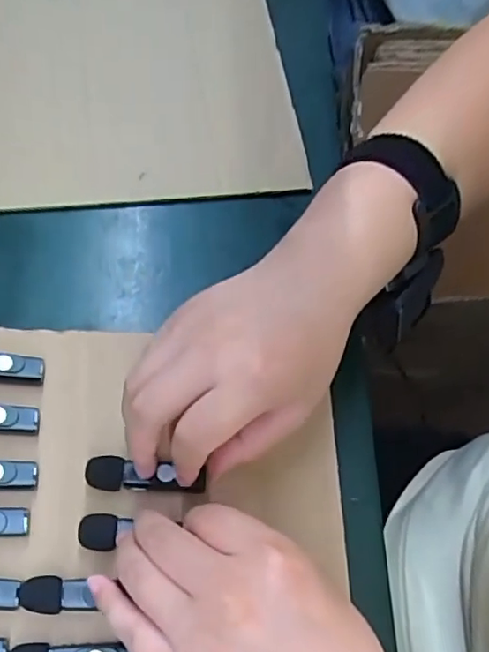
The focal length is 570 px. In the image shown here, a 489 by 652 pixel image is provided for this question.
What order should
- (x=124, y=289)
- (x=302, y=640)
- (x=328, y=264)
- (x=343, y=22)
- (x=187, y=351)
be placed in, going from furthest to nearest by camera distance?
(x=343, y=22)
(x=124, y=289)
(x=328, y=264)
(x=187, y=351)
(x=302, y=640)

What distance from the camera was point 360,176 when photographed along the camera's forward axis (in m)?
0.34

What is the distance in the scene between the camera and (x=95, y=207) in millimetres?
425

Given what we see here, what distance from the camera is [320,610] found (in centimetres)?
20.7

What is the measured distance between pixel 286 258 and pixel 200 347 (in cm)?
7.7

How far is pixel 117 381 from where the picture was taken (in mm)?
326

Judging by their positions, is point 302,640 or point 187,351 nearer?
point 302,640

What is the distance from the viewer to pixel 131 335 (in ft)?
1.14

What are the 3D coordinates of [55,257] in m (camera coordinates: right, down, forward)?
(-0.136, -0.043, 0.399)

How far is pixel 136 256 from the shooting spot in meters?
0.41

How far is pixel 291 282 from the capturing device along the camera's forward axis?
0.30m

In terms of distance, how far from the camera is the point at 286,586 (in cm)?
20.7

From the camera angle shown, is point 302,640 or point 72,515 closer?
point 302,640

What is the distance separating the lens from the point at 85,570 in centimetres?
26.4

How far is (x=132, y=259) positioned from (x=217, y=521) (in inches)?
9.01

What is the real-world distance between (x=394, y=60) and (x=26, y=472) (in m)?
0.60

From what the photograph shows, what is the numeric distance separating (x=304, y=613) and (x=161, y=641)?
0.06 m

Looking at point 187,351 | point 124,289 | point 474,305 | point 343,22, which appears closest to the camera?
point 187,351

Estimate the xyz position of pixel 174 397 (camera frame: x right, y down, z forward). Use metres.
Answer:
(-0.035, 0.037, 0.266)

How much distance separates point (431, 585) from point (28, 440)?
271 millimetres

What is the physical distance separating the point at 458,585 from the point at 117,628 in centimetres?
23.2

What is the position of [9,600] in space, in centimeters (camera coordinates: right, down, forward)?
(-11.8, 13.8, 24.8)

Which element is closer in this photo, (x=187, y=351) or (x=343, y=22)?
(x=187, y=351)
